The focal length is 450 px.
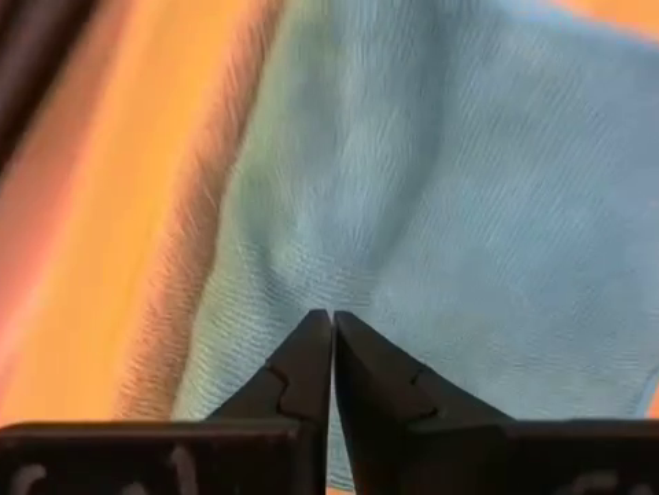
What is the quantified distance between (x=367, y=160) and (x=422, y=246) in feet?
0.096

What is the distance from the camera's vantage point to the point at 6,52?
115 millimetres

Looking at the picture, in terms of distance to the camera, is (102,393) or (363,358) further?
(102,393)

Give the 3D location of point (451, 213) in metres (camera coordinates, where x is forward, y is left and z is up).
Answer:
(0.127, -0.033, 0.009)

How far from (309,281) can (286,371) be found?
0.166ft

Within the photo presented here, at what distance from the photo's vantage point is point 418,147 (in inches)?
4.80

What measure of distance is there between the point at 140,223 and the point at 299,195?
0.057 m

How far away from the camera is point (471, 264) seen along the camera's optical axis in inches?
5.13

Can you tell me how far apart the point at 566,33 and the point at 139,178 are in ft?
0.433

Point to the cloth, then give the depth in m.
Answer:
(466, 235), 0.129 m

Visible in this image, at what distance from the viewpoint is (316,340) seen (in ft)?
0.282

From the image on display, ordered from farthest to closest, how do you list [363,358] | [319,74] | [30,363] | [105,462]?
[30,363]
[319,74]
[363,358]
[105,462]

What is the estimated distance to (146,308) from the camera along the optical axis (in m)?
0.143

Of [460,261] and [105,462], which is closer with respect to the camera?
[105,462]

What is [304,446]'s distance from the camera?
3.5cm

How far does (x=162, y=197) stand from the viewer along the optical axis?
0.139 m

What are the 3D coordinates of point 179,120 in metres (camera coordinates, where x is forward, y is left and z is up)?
(0.136, 0.047, 0.040)

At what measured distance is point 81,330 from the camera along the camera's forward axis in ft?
0.460
